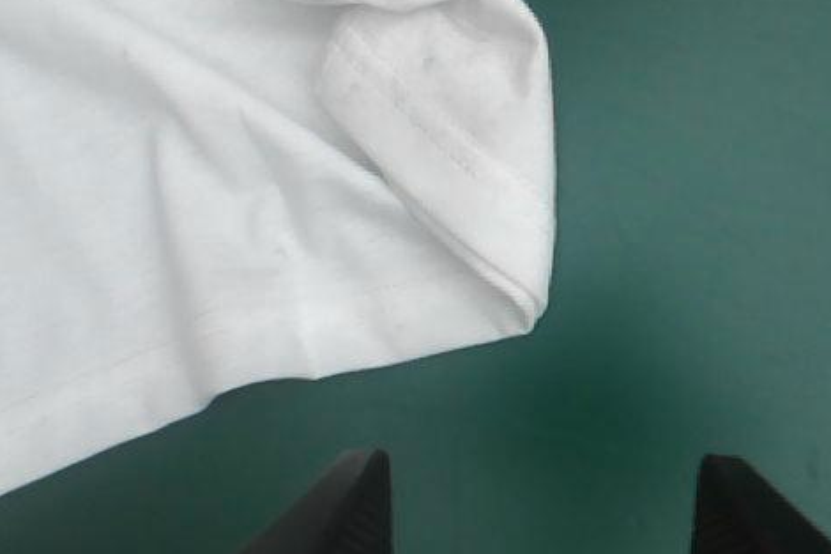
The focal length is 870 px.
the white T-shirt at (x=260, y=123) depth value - 24 cm
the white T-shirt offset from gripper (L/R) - 8 cm to the left
